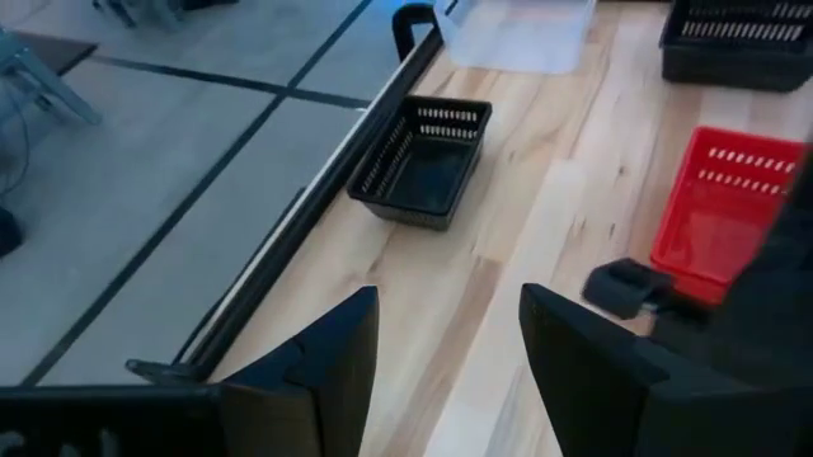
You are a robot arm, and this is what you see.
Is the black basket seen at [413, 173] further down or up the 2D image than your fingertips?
up
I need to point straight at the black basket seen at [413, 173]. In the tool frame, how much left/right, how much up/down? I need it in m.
left 0.008 m, then down 0.048 m
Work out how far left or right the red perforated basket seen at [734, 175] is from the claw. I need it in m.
right 0.290 m
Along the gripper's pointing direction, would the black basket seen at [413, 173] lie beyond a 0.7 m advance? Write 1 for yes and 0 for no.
0
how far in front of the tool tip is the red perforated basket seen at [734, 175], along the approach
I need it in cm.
27.8 cm
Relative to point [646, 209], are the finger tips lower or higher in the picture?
lower
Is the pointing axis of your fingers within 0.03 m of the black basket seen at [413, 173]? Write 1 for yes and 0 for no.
0
